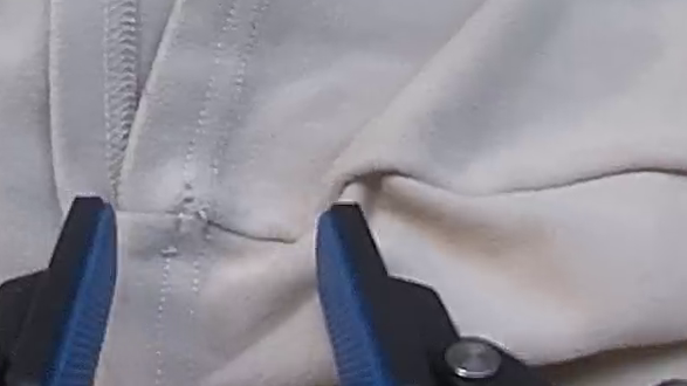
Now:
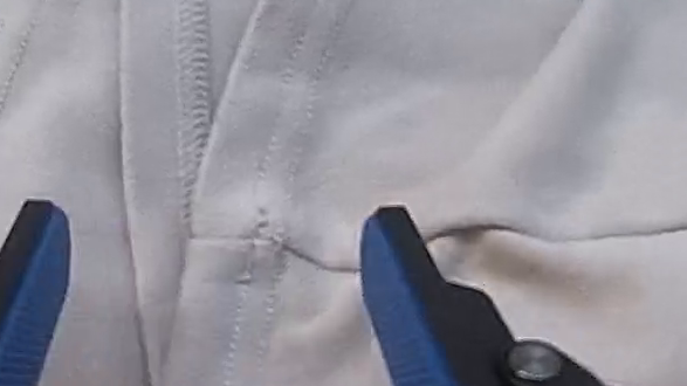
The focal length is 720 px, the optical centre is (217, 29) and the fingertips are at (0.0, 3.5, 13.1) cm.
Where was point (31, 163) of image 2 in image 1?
out of view
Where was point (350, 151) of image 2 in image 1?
[279, 125]
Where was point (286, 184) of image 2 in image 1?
[213, 158]
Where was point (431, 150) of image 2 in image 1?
[357, 120]
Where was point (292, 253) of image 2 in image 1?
[217, 227]
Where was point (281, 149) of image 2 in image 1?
[210, 124]
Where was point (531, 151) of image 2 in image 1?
[444, 109]
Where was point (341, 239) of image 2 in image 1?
[269, 213]
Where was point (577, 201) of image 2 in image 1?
[490, 159]
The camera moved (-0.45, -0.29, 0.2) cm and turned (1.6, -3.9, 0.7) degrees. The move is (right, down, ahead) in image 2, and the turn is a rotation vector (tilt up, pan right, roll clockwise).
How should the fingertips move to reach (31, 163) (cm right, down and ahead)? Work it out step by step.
In image 1: out of view, so can't triangulate
Depth ~ 15.1 cm
Right of the camera ~ -4.1 cm
Down from the camera ~ 2.9 cm
From the fingertips = (right, down, depth) - fingertips = (-4.1, 2.9, 15.1) - (0.0, 3.5, 13.1) = (-4.1, -0.6, 2.0) cm
Would the fingertips close on that exact spot? no
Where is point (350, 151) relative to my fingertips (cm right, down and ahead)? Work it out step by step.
In image 1: (279, 125)
Lens distortion: too large to triangulate
Depth ~ 16.3 cm
Right of the camera = (x - centre x) * depth / focal length = (350 - 217) * 16.3 / 720 = 3.0 cm
Down from the camera = (y - centre y) * depth / focal length = (151 - 29) * 16.3 / 720 = 2.8 cm
From the fingertips = (right, down, depth) - fingertips = (3.0, 2.8, 16.3) - (0.0, 3.5, 13.1) = (3.0, -0.7, 3.2) cm
Would the fingertips close on that exact spot? no
